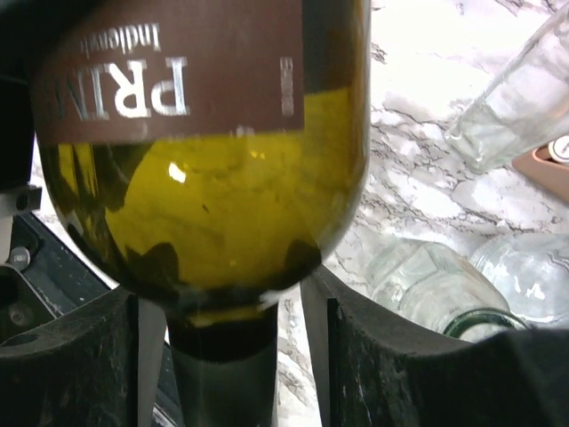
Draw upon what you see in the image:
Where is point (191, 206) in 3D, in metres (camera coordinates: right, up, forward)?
(-0.016, 0.001, 0.065)

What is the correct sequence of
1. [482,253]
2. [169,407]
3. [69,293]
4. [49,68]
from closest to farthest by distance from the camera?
[49,68] < [482,253] < [169,407] < [69,293]

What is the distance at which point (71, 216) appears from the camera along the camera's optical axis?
0.230 ft

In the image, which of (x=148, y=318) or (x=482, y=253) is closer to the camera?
(x=148, y=318)

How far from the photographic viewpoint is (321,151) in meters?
0.070

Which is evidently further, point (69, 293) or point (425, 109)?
point (69, 293)

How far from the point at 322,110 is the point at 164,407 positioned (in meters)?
0.441

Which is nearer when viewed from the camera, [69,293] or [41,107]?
[41,107]

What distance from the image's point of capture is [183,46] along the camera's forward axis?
0.188ft

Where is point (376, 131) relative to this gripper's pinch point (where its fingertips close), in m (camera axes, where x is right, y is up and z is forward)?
(0.109, 0.101, 0.244)

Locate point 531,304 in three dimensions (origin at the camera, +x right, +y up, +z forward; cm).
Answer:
(18.7, -7.0, 30.9)

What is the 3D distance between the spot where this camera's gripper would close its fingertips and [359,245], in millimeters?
259

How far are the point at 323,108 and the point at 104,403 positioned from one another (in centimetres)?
7.2

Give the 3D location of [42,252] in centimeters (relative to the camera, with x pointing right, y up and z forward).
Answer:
(-30.1, -4.8, 45.2)

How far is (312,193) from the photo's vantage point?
0.072 metres

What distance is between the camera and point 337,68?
0.225 feet

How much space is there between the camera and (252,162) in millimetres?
65

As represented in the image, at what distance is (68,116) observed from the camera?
0.201ft

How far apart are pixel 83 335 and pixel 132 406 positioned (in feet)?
0.105

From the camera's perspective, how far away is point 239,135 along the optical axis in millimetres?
62

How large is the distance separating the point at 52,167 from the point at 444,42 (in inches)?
15.95

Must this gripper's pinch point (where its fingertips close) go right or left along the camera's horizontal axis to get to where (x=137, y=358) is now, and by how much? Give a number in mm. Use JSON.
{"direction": "left", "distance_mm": 19}

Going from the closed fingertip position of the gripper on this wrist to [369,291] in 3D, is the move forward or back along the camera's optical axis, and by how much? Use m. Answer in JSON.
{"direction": "forward", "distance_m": 0.238}

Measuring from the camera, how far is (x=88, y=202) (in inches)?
2.59

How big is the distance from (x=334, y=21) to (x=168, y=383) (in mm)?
436

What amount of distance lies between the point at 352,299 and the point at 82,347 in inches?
2.51

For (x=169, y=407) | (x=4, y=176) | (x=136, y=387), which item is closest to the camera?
(x=136, y=387)
